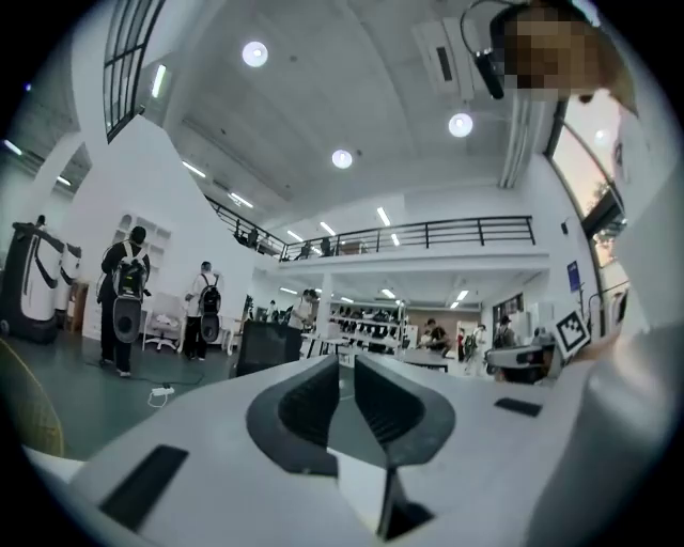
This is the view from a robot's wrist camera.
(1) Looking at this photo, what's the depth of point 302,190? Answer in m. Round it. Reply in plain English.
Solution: Depth: 6.1 m.
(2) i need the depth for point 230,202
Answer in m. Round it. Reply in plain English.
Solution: It's roughly 6.7 m from the lens.
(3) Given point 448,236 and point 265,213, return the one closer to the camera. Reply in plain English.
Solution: Point 448,236 is in front.
